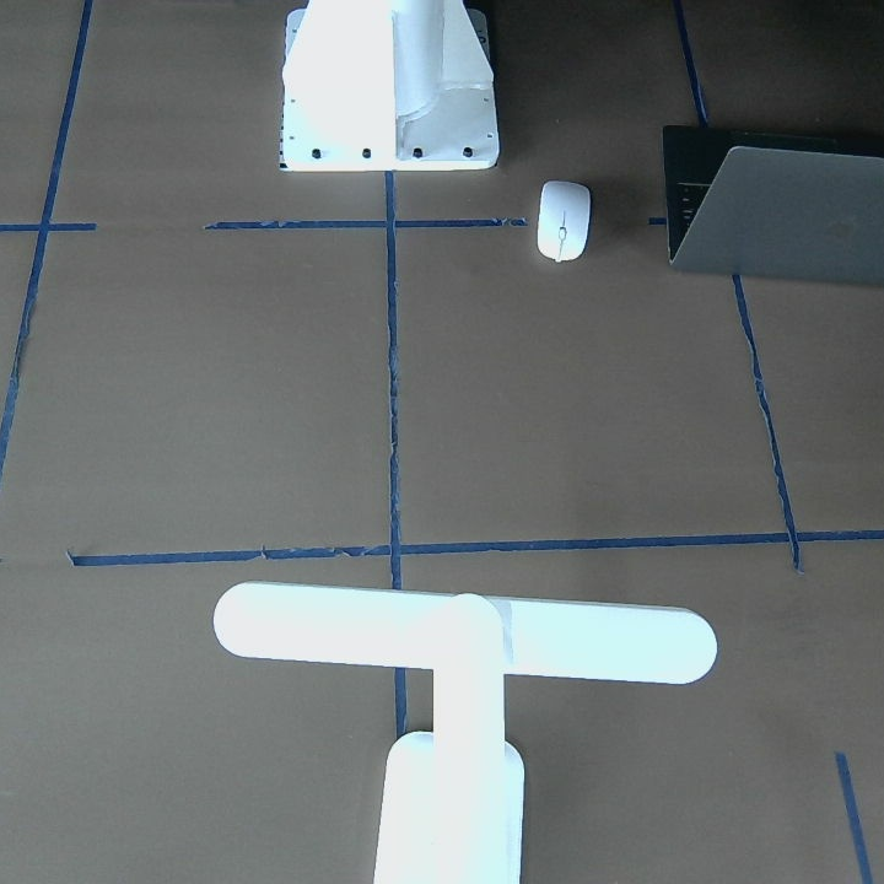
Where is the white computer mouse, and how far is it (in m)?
(562, 233), 0.973 m
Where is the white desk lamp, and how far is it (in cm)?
(453, 796), 42.5 cm
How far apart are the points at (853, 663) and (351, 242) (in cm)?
69.1
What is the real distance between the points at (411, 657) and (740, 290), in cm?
69.1
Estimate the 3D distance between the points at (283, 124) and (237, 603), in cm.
75.9
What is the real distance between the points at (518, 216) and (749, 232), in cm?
26.6
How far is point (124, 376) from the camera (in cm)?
89.7
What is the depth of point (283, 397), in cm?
89.9
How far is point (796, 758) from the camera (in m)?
0.768
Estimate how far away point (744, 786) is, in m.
0.758
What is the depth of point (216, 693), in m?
0.776
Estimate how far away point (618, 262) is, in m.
0.989
